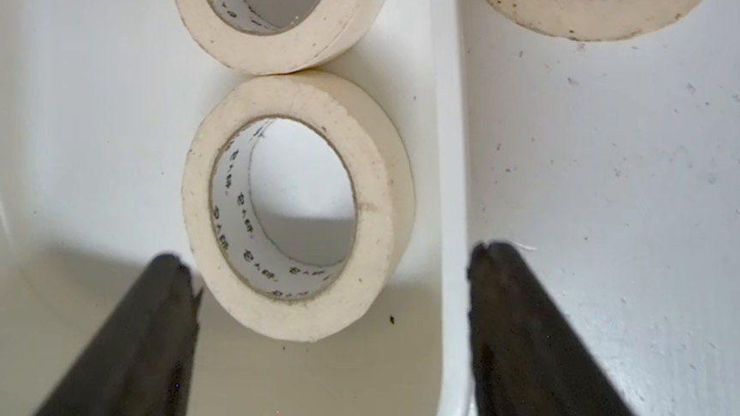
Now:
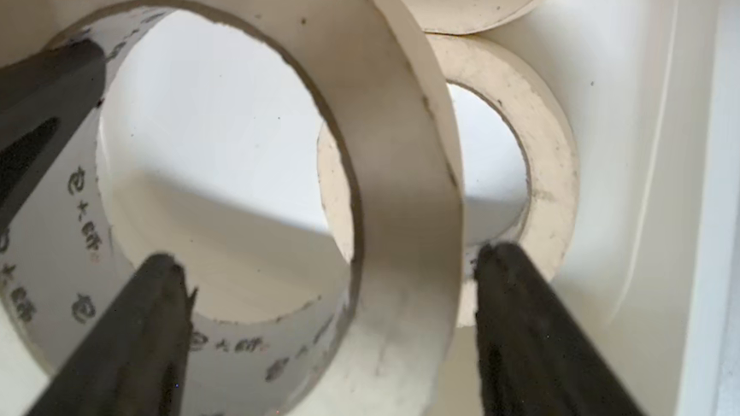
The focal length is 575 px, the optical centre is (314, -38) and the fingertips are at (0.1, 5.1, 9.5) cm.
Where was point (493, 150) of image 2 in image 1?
[328, 174]
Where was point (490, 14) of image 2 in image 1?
[307, 50]
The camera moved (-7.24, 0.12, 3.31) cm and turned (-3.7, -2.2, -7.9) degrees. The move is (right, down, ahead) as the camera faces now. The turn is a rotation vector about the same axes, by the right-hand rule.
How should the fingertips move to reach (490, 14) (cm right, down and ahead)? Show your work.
In image 1: (307, 50)
Lens distortion: small
With the camera's turn undone = (307, 50) rotated by (3.7, 2.2, 7.9) degrees = (320, 12)
Parallax in x = 320 - 490 = -170 px
Pixels from centre = 320 - 314 = 6 px
Depth = (focal length * move right - pixels from centre * move ahead) / parallax = (575 * (-7.24) - 6 * 3.31) / (-170) = (-4163 - 19.86) / (-170) = -4182.86 / (-170) = 24.6 cm
Right of the camera = (x - centre x) * depth / focal length = (490 - 314) * 24.6 / 575 = 7.5 cm
Down from the camera = (y - centre y) * depth / focal length = (14 - (-38)) * 24.6 / 575 = 2.2 cm
From the fingertips = (right, down, depth) - fingertips = (7.5, 2.2, 24.6) - (0.1, 5.1, 9.5) = (7.4, -2.9, 15.1) cm
Between the fingers? no
